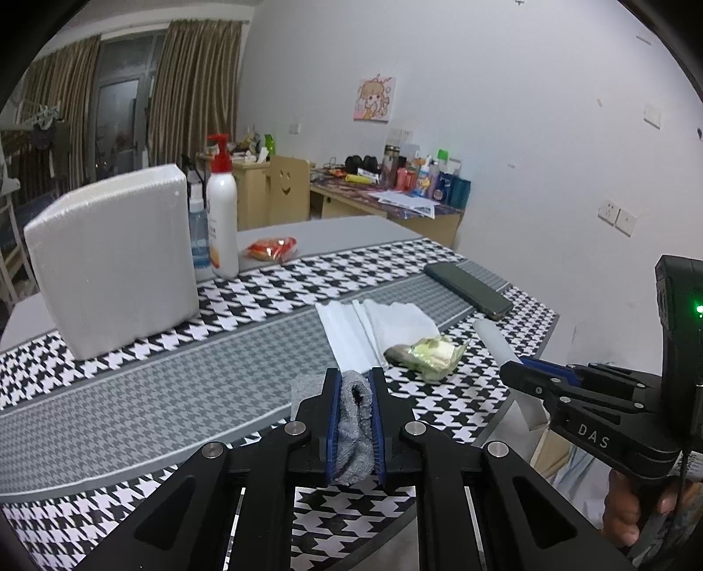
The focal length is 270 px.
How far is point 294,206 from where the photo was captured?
1.16 metres

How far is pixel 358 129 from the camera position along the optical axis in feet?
4.77

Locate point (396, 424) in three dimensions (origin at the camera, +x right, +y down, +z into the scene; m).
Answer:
(0.015, 0.040, 0.085)

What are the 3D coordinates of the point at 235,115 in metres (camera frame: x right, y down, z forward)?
(-1.568, -2.533, 2.691)

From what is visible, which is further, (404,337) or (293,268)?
(293,268)

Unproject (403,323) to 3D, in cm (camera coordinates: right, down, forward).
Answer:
(5.7, 2.0, 30.7)

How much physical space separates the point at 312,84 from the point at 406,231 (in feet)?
6.17

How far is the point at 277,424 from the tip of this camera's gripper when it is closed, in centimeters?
10.6

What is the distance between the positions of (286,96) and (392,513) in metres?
2.74

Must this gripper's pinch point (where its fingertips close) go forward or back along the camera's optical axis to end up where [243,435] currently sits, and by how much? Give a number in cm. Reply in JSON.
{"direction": "forward", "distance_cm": 4.9}

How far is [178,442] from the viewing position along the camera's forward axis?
15.8 centimetres

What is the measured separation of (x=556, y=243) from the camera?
2.899ft

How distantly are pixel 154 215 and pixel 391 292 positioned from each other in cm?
31.6

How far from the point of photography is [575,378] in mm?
138

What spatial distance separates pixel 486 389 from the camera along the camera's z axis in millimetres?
256

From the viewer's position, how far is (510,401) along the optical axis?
24.5cm

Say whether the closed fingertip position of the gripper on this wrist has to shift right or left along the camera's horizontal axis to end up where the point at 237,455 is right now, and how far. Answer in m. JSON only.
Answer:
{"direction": "left", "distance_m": 0.037}

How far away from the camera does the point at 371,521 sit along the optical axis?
140 millimetres

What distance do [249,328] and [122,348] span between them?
0.16 m

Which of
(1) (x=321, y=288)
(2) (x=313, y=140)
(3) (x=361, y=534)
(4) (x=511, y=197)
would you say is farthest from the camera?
(2) (x=313, y=140)

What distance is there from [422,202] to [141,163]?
3.51 meters

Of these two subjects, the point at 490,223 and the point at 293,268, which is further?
the point at 490,223

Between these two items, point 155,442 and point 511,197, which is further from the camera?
point 511,197

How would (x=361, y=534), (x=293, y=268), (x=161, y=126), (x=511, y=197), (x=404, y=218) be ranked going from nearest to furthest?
(x=361, y=534) < (x=293, y=268) < (x=404, y=218) < (x=511, y=197) < (x=161, y=126)

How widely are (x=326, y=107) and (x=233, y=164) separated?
800mm

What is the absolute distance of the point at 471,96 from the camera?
35.46 inches

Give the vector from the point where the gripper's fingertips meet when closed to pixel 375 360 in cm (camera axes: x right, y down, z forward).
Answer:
(2.3, 2.0, 13.7)
